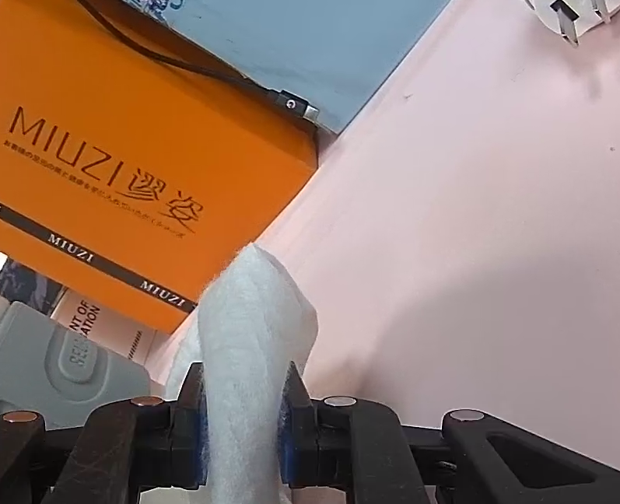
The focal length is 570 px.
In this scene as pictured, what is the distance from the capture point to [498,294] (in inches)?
6.34

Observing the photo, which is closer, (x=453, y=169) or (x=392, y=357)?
(x=392, y=357)

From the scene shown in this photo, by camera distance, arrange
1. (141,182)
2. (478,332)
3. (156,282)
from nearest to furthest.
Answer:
1. (478,332)
2. (141,182)
3. (156,282)

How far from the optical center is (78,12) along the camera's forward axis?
310 mm

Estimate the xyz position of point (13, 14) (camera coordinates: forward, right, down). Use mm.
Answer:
(294, -174, -143)

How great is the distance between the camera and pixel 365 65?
1.111ft

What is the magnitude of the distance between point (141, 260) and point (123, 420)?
0.350 m

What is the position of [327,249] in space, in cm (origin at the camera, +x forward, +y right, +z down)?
(29.0, 0.9, -0.1)

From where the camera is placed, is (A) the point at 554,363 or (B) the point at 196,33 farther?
(B) the point at 196,33

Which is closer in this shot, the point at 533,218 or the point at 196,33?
the point at 533,218

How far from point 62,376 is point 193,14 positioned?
0.246 m

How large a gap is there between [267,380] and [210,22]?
269 millimetres

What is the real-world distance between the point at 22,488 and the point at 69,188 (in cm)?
34.2

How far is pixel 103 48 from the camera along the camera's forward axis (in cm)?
31.5

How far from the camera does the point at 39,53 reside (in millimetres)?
312

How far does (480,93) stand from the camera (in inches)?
9.00

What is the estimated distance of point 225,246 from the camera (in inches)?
16.19

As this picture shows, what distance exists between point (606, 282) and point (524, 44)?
12.6 centimetres

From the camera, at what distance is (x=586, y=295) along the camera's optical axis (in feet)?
0.428

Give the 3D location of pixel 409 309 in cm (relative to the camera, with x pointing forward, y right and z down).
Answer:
(19.8, 3.4, 2.0)

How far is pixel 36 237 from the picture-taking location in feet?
1.341

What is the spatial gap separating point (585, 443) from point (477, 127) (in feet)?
0.461

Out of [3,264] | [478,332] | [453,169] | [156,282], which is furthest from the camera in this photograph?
[3,264]
